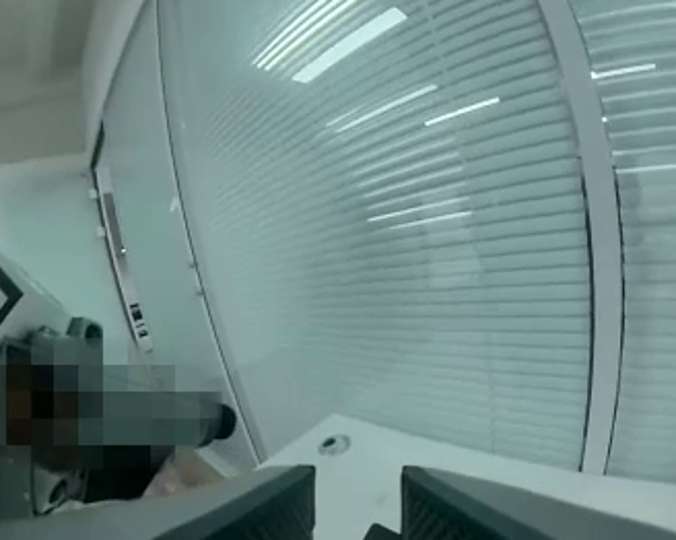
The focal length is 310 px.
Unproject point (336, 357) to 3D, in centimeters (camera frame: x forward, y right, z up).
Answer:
(67.5, -0.4, -19.5)

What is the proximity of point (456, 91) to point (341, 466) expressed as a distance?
2.094ft

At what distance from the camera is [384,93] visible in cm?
49.1

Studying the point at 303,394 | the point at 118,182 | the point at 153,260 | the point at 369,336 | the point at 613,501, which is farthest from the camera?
the point at 118,182

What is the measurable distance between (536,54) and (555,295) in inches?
12.89

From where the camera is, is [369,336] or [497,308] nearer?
[497,308]

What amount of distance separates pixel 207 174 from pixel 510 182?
32.23 inches

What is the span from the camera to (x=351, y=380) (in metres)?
0.658

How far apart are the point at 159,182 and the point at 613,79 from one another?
4.363 ft

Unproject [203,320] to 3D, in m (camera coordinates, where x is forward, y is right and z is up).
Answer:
(1.088, -0.493, -0.173)

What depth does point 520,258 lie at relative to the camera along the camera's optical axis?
0.397 meters

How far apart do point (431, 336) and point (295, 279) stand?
0.344 meters

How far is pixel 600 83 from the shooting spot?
11.10 inches

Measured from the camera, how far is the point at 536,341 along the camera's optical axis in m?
0.393

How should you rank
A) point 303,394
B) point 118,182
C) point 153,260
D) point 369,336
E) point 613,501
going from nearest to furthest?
point 613,501 → point 369,336 → point 303,394 → point 153,260 → point 118,182

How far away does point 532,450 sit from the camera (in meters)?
0.405

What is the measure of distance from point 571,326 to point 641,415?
0.166 m

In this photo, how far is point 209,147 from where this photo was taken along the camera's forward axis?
870 mm

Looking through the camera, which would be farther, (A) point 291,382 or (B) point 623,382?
(A) point 291,382

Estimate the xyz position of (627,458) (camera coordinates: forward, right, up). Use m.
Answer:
(0.288, 0.421, -0.260)

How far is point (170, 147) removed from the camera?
1.032 meters

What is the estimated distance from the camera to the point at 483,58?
0.379 m

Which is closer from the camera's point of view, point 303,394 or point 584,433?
point 584,433
